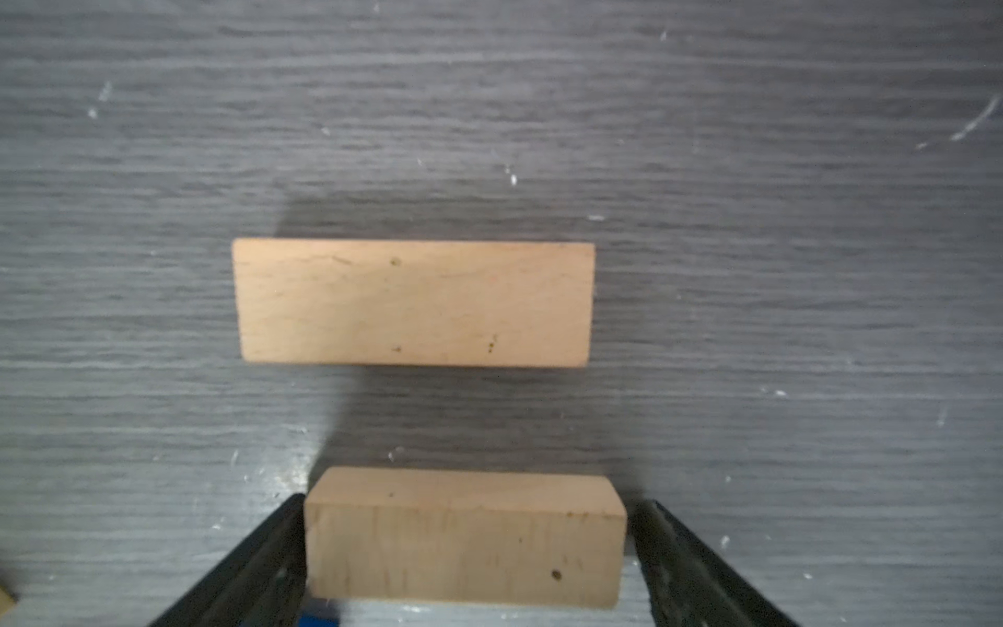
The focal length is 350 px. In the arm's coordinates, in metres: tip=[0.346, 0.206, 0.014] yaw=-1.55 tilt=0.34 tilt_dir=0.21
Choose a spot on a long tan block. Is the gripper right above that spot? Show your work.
Long tan block: pixel (409, 534)
Spot straight below the gripper: (481, 515)
Error right in the picture ≈ -0.015 m
Error up in the picture ≈ 0.007 m (measured in the arm's xy plane; from this camera angle, the point appears below the landing spot)
Picture right, in the arm's axes = (cos(yaw), sin(yaw)) = (cos(-1.55), sin(-1.55)) = (0.021, -1.000)
Picture up, in the arm's axes = (-sin(yaw), cos(yaw)) = (1.000, 0.021)
Move = error right * picture right + error up * picture up = -0.015 * (0.021, -1.000) + 0.007 * (1.000, 0.021) = (0.007, 0.015) m
Goal = tip + move = (0.346, 0.206) + (0.007, 0.015) = (0.353, 0.221) m
Distance to move = sqrt(0.007^2 + 0.015^2) = 0.017 m
Lined up (within 0.02 m)? 0.017 < 0.02, so yes
